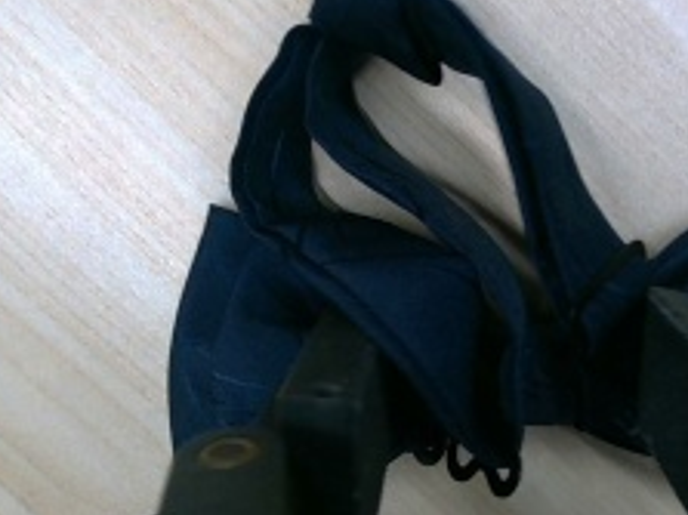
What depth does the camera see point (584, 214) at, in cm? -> 9.7 centimetres
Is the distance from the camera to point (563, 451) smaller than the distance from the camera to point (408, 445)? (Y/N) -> N
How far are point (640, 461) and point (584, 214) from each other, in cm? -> 5.3 centimetres
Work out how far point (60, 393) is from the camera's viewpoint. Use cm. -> 13.2 centimetres
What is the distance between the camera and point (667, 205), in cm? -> 11.3 centimetres
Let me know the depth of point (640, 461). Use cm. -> 11.8 centimetres
